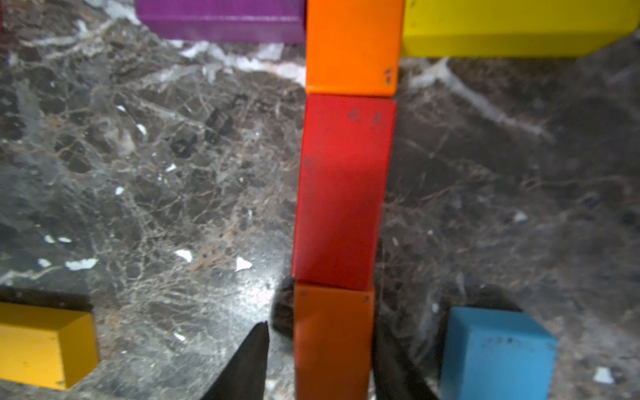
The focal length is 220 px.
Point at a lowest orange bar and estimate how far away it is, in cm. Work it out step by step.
Position in the image: (331, 367)
Endpoints: (294, 341), (371, 343)
Size in the image = √((371 - 294)² + (343 - 341)²) = 77 px
Actual size ≈ 2.8 cm
Distance = focal length × actual size / size in the image = 220 × 2.8 / 77 = 8.0 cm
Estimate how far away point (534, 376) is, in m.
0.07
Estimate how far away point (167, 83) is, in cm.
9.3
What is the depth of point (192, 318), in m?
0.11
